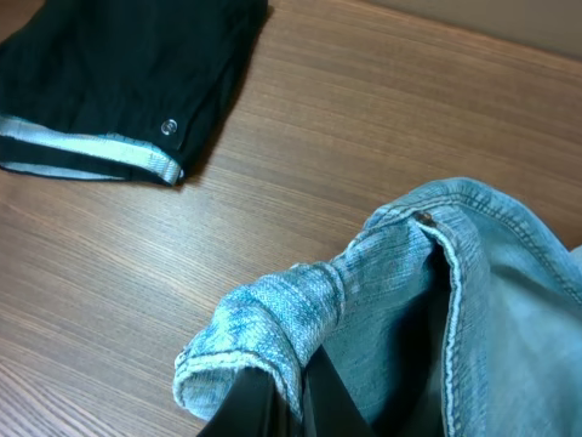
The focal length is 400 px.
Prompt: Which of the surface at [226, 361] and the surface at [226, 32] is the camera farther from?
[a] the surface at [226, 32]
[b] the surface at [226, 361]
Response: a

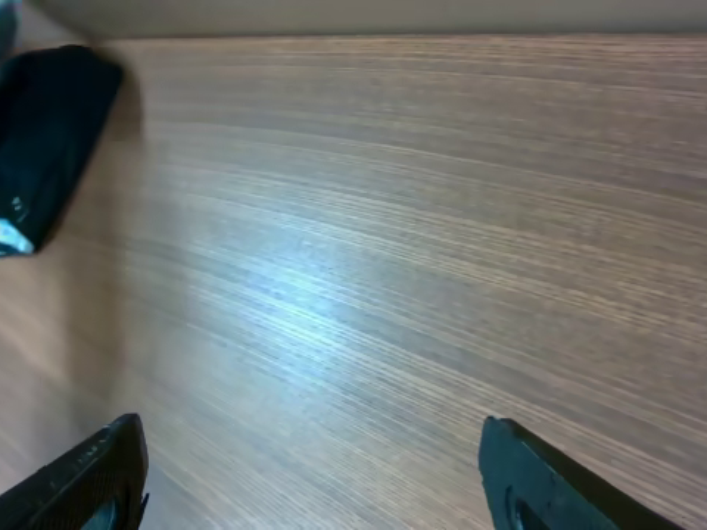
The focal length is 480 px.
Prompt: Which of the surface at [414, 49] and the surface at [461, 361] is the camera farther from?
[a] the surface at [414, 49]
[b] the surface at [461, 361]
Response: a

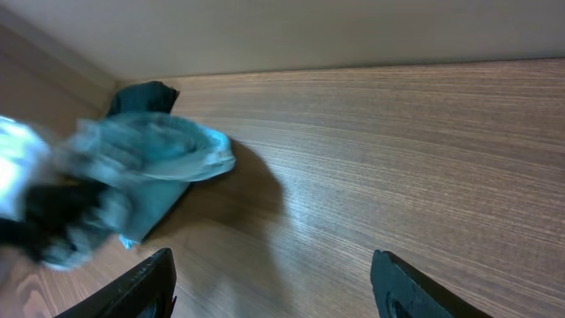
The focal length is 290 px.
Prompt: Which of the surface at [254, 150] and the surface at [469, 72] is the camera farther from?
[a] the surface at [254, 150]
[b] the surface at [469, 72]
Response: a

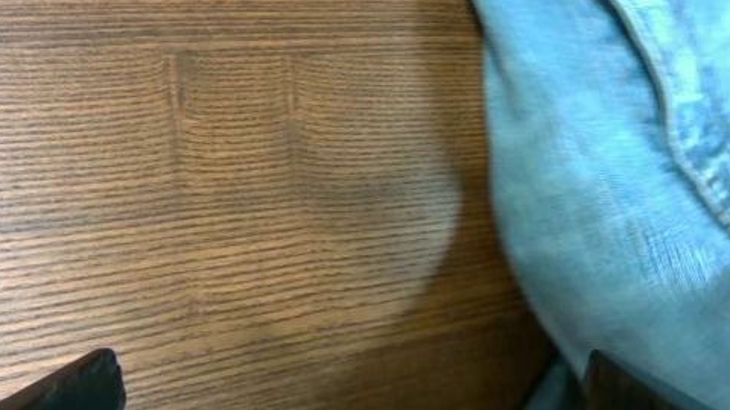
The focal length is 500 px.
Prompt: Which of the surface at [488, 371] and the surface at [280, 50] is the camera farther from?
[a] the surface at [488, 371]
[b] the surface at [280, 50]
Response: a

